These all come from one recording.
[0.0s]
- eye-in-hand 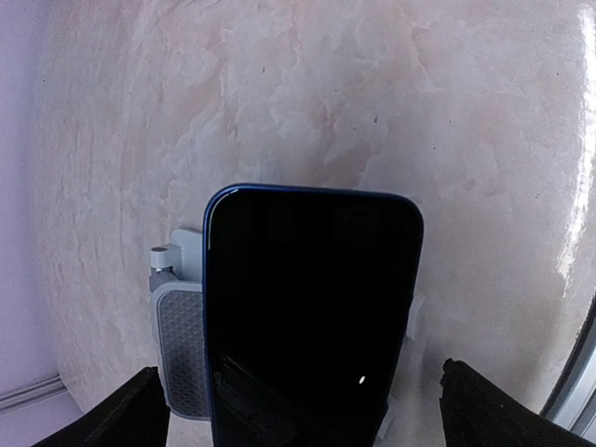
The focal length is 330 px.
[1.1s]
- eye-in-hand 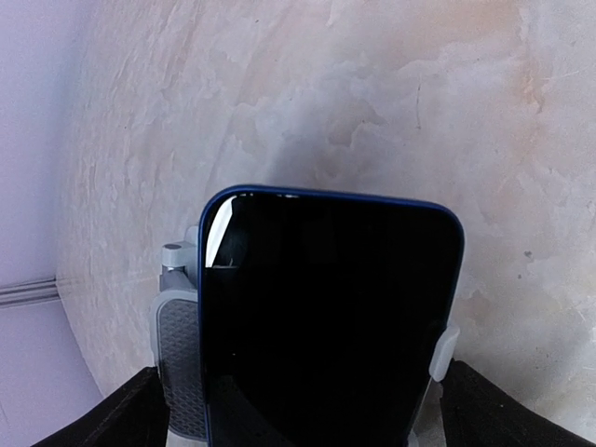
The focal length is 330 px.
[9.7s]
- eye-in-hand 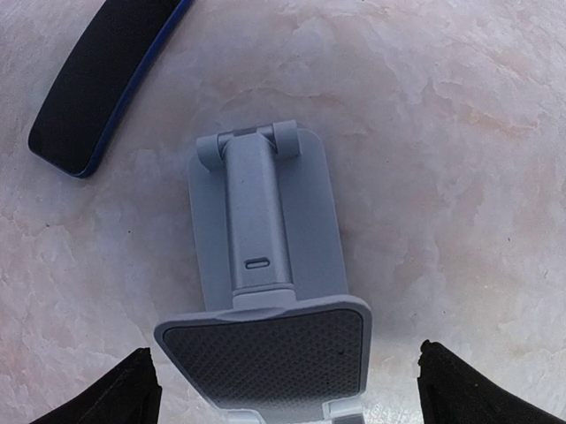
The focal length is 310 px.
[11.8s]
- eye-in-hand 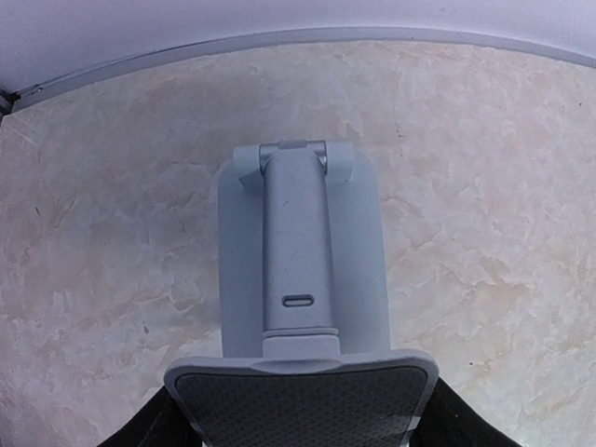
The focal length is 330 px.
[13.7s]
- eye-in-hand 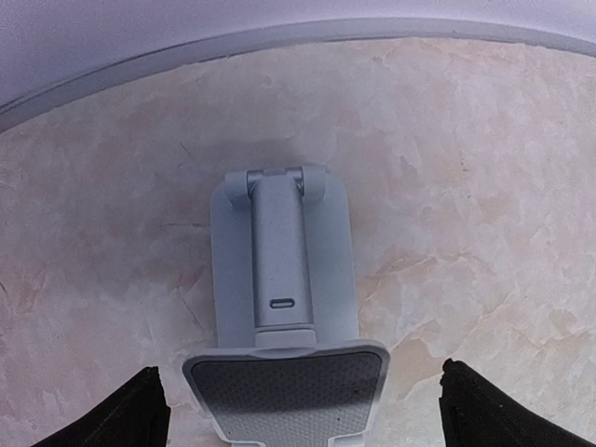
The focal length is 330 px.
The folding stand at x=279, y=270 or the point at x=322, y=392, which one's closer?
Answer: the point at x=322, y=392
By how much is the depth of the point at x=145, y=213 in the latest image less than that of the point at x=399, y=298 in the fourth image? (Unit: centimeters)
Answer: 3.9 cm
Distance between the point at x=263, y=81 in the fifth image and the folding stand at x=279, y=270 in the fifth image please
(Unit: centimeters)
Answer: 11.3 cm
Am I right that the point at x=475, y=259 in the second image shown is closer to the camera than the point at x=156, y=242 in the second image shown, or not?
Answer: yep
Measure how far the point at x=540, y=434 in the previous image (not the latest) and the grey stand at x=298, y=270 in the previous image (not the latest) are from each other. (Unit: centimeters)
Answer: 26.6 cm
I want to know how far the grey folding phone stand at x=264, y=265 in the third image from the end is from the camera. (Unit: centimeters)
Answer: 10.5 cm
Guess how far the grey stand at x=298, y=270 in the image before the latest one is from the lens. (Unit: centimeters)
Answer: 8.4 cm
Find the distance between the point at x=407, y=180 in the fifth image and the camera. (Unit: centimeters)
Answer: 16.7 cm
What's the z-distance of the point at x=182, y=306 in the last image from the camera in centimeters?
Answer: 15.5 cm
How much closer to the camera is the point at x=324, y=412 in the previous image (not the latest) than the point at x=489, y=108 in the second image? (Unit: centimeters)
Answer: 2.2 cm
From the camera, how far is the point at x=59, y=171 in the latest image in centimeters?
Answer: 16.6 cm
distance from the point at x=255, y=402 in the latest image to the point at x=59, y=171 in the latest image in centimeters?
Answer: 17.6 cm
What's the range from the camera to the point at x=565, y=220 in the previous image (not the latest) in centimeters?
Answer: 21.1 cm
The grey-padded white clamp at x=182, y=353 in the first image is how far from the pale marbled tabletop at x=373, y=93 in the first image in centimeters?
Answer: 12.5 cm
